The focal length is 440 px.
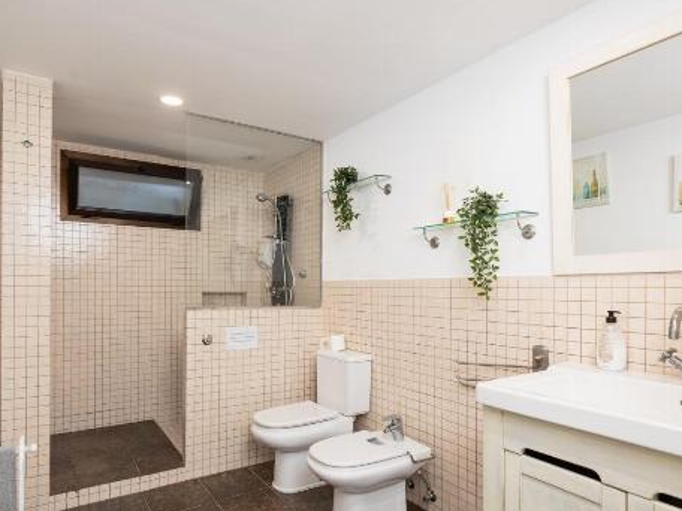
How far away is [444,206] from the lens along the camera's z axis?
2267 millimetres

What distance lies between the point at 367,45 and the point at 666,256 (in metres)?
1.45

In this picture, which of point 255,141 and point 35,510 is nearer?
point 35,510

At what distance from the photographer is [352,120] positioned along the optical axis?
289cm

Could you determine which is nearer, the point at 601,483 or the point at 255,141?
the point at 601,483

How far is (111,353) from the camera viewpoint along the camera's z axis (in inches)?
131

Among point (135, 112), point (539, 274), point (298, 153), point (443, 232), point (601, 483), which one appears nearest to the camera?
point (601, 483)

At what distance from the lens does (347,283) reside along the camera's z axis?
291 cm

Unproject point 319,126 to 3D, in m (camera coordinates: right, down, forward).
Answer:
(-0.15, -0.86, 2.98)

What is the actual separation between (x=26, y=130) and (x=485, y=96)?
2294 millimetres

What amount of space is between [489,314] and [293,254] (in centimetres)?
158

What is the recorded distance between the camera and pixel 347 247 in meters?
2.94

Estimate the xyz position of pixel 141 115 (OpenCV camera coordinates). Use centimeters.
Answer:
(-130, -90, 283)

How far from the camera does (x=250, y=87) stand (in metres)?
2.43

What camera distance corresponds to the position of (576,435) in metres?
1.18

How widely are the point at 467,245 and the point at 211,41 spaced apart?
147 cm

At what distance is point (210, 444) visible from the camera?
2632mm

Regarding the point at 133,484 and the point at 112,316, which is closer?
the point at 133,484

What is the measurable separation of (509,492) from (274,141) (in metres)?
2.59

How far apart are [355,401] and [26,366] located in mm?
1791

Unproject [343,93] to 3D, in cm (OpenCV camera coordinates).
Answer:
(0, -90, 251)

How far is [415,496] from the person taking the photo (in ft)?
7.57

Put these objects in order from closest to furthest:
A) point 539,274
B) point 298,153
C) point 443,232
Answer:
1. point 539,274
2. point 443,232
3. point 298,153
